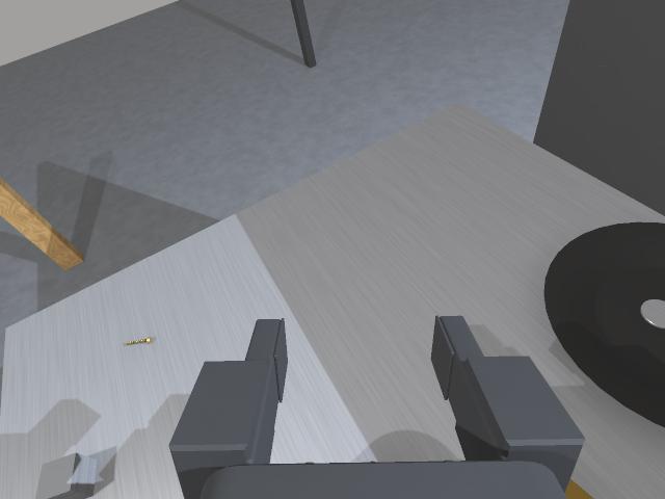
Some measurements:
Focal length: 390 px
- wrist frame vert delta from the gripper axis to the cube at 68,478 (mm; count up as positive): -148
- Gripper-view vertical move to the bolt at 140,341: down
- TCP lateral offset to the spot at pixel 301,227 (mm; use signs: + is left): 43
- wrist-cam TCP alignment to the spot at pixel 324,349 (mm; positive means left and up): [17, -104]
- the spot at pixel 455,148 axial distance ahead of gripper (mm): 321
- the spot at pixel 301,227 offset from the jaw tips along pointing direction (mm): 248
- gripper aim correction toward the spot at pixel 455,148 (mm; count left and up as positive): [-132, 19]
